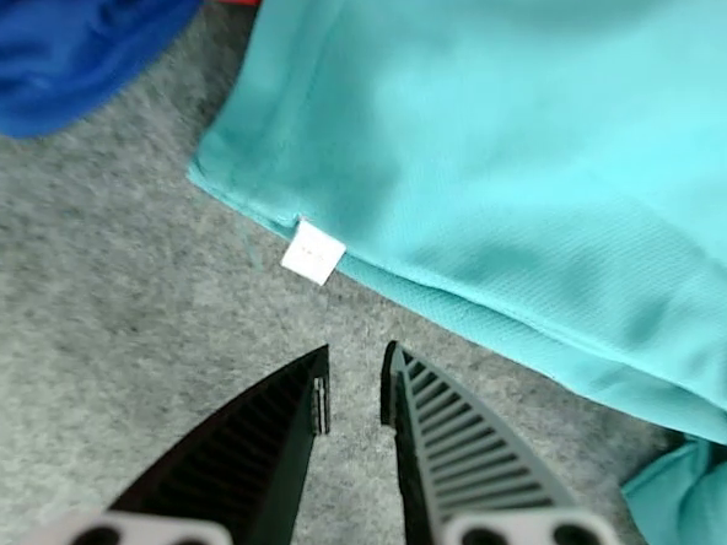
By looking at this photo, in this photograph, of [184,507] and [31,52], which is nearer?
[184,507]

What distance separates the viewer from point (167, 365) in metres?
0.189

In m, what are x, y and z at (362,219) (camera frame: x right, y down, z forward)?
(0.000, -0.014, 0.149)

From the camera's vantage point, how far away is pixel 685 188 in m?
0.154

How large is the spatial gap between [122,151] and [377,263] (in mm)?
84

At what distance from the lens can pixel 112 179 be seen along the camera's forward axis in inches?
6.64

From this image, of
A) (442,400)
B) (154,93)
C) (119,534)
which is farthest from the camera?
(154,93)

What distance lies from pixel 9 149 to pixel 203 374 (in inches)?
3.60

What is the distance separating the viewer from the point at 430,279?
153mm

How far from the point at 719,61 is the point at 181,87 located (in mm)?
141

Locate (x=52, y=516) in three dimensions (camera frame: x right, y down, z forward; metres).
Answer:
(-0.119, 0.093, 0.209)

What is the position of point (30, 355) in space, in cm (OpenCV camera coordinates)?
(-11.4, 2.8, 18.8)

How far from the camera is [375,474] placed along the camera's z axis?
207mm

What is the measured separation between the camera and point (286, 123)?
14.8 cm

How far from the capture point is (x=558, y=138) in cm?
14.6

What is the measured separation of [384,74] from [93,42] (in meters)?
0.075

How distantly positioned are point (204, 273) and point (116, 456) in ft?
0.260

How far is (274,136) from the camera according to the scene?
149 millimetres

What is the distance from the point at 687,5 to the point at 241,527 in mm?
148

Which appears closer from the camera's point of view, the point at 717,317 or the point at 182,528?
the point at 182,528

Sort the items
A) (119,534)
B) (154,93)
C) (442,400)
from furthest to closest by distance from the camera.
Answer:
(154,93) > (442,400) > (119,534)

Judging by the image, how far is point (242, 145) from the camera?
151 mm

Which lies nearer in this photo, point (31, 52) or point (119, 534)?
point (119, 534)
